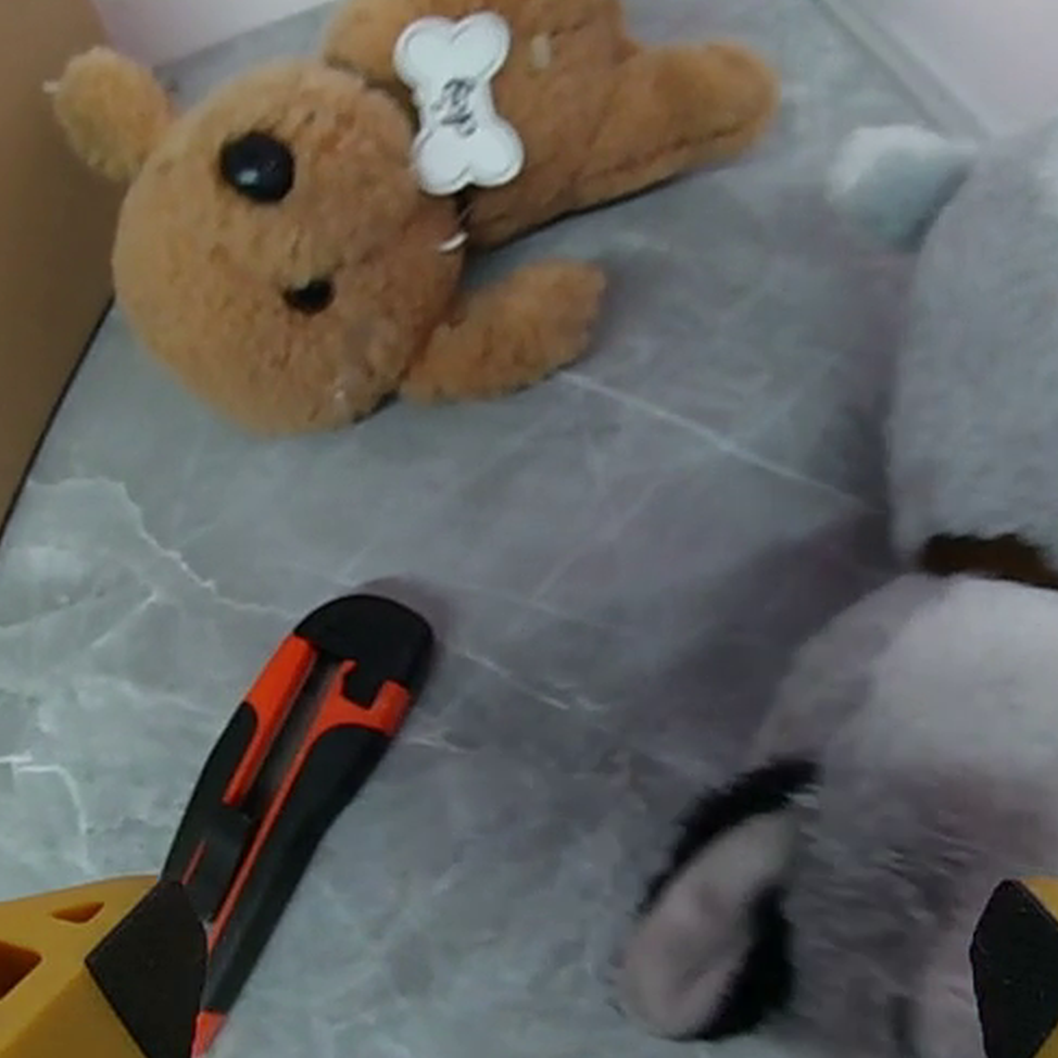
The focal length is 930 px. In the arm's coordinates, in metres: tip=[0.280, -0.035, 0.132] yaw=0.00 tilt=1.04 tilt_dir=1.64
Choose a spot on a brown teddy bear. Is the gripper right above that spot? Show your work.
Brown teddy bear: pixel (383, 237)
Spot straight below the gripper: (637, 962)
Gap right in the picture ≈ -0.062 m
Gap up in the picture ≈ 0.174 m
Picture right, in the arm's axes = (cos(yaw), sin(yaw)) = (cos(0.00), sin(0.00)) = (1.000, 0.000)
Picture up, in the arm's axes = (-sin(yaw), cos(yaw)) = (0.000, 1.000)
Move = gap right × picture right + gap up × picture up = -0.062 × (1.000, 0.000) + 0.174 × (0.000, 1.000) = (-0.062, 0.174) m
Goal = tip + move = (0.280, -0.035) + (-0.062, 0.174) = (0.218, 0.139) m
Distance to move = √((-0.062)² + 0.174²) = 0.185 m
Lined up (within 0.02 m)? 0.185 ≥ 0.02, so no
